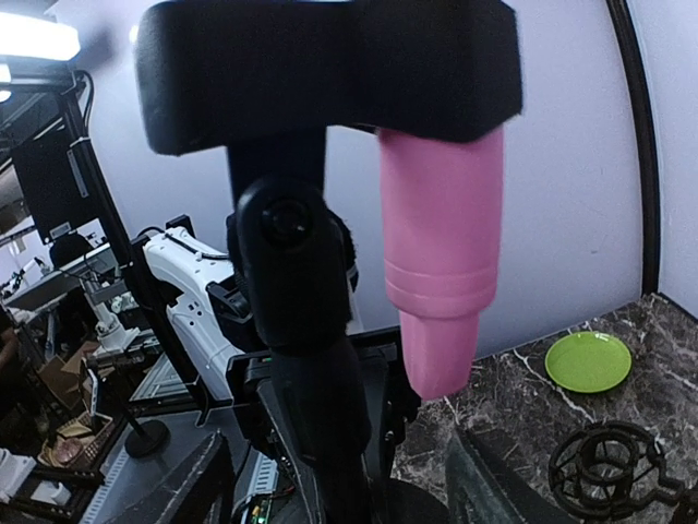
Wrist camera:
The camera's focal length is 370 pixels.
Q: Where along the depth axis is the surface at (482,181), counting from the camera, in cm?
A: 7.6
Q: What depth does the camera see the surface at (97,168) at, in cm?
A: 57.8
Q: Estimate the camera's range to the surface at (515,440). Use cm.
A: 45.1
